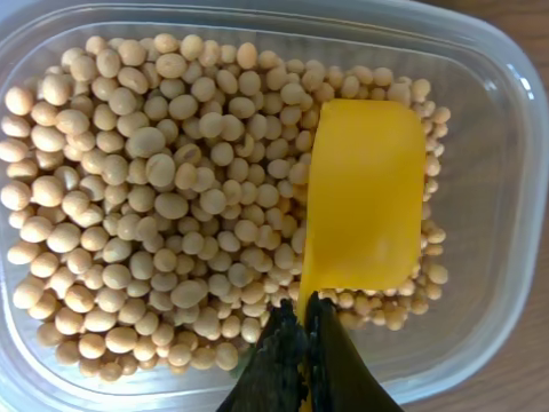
Relative to the camera, the spot at (6, 140) sits at a depth of 85 mm.
The bright yellow scoop at (367, 200) has a depth from the camera of 104 mm.
Of the beans at (156, 196) and the spot at (34, 16), the more distant from the viewpoint is the beans at (156, 196).
As for the spot at (344, 253) and the spot at (50, 93), the farther away is the spot at (344, 253).
The spot at (30, 341) is at a depth of 93 mm.
